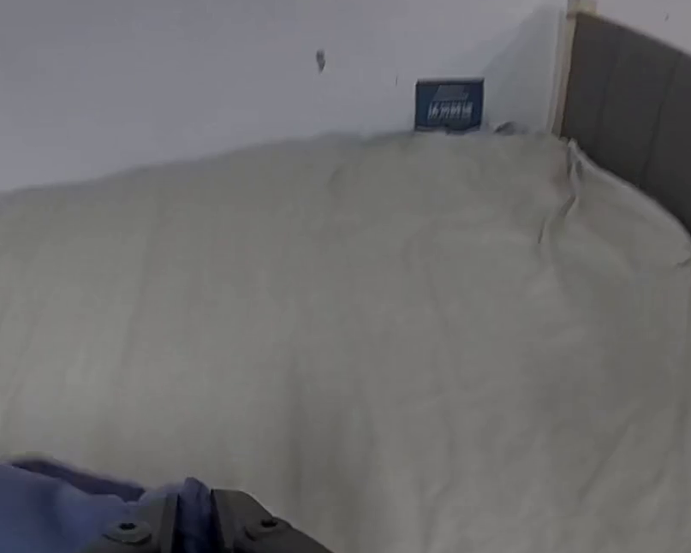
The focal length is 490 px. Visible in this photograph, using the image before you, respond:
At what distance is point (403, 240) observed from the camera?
0.747 m

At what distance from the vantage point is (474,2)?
3.252 feet

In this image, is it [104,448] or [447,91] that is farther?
[447,91]

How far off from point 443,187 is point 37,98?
2.875 ft

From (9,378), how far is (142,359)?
17.9 centimetres

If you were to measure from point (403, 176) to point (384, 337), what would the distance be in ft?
1.353

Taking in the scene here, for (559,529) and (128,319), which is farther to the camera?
(128,319)

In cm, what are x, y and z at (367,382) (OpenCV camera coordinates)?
(2.7, 11.6, 53.6)

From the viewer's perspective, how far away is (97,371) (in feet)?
1.713

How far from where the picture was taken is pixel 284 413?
19.61 inches

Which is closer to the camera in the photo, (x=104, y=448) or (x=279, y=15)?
(x=104, y=448)

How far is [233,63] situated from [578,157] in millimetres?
735

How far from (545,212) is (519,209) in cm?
4.6

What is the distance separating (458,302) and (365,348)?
150 millimetres

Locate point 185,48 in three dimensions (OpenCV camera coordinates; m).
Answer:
(-0.311, -0.485, 0.913)

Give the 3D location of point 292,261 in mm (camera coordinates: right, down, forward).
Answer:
(-76, -22, 704)

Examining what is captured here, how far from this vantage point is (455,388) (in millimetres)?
532

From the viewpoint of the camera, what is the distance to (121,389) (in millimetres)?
502

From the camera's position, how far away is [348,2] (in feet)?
3.077

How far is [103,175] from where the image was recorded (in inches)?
40.11

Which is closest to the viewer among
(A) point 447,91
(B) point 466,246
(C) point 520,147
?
(B) point 466,246

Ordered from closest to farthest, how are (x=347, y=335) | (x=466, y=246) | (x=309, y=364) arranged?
(x=309, y=364) < (x=347, y=335) < (x=466, y=246)

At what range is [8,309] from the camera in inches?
23.52
